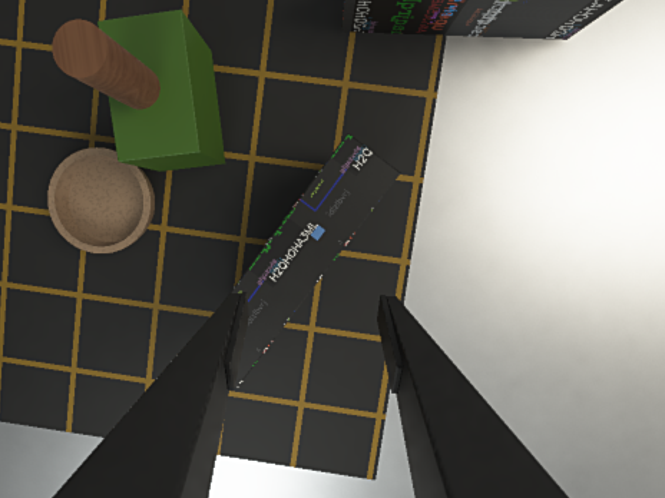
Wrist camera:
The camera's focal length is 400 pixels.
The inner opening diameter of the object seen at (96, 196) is 2.4 inches.
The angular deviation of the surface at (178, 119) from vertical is 90 degrees.
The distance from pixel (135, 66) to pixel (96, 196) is 4.8 inches.
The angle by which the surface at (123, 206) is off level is 0 degrees.
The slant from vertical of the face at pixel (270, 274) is 90 degrees.
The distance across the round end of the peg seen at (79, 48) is 0.9 inches.
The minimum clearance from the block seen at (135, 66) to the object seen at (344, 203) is 2.4 inches.
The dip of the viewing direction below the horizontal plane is 84 degrees.
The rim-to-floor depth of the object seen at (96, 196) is 0.5 inches.
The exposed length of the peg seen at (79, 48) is 2.1 inches.
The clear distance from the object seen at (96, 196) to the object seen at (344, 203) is 3.0 inches.
